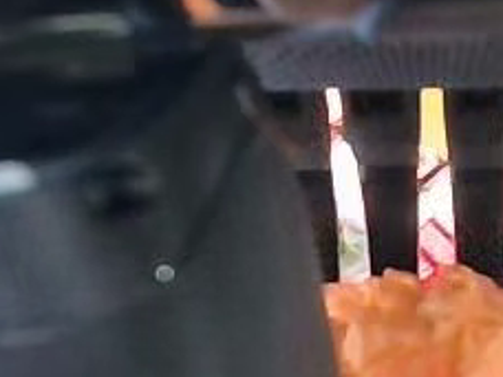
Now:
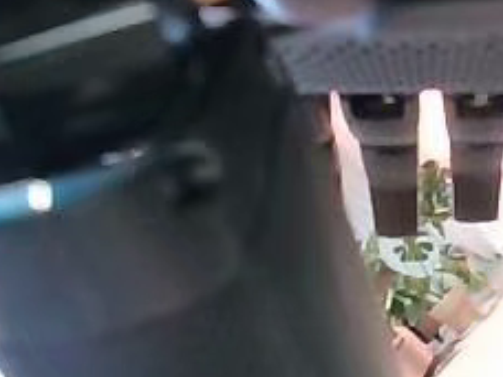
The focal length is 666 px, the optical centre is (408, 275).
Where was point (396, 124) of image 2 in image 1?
on the gripper
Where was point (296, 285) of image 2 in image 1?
on the gripper
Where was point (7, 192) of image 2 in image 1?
moved
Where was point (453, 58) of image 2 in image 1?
on the gripper
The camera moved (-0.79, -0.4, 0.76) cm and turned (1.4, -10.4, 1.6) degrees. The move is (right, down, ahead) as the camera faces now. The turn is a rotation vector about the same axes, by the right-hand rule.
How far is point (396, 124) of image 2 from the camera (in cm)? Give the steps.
Match in image 1: it moves with the camera, so can't triangulate
Estimated depth ~ 14.0 cm
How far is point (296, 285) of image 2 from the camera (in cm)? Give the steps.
Match in image 1: it moves with the camera, so can't triangulate
Estimated depth ~ 6.1 cm
